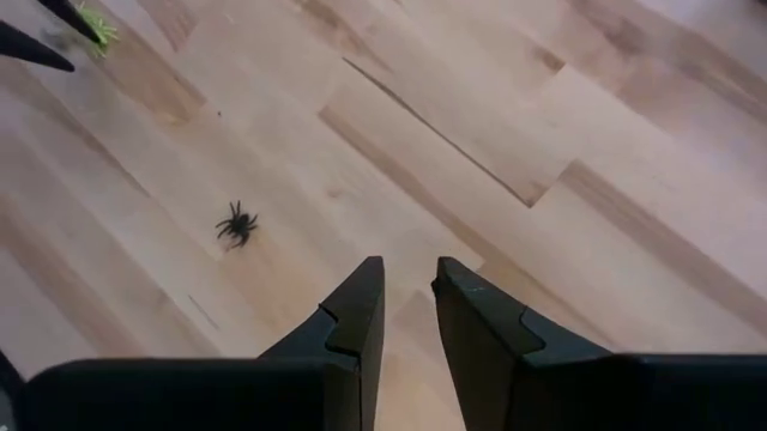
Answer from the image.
Going 10 cm along the direction the fingers point: short of the tiny black spider at (241, 225) still? Answer yes or no. -> Yes.
What's the forward offset of the green spider at (104, 30) from the fingertips along the tool axis, in cm? -> 26 cm.
I'd like to know the vertical offset, gripper frame, from my fingers' line to the green spider at (104, 30). (in cm) -> Up by 9 cm.
